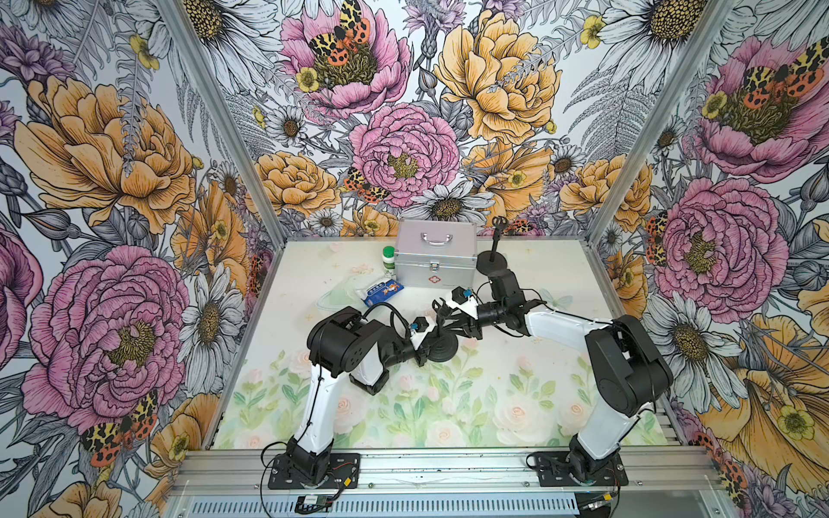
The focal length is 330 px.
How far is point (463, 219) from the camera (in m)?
1.213
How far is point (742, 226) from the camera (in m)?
0.691
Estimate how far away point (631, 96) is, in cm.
88.5
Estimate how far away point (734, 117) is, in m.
0.708
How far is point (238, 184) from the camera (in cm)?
100.7
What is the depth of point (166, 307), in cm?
72.6
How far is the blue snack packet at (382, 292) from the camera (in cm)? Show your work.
Edge pixels: (365, 302), (398, 282)
Actual size ~ 12.1 cm
Size in the image = sqrt((398 - 365)**2 + (302 - 282)**2) = 39 px
Depth = focal length * actual size / size in the image = 330 * 12.1 / 39 = 102.4 cm
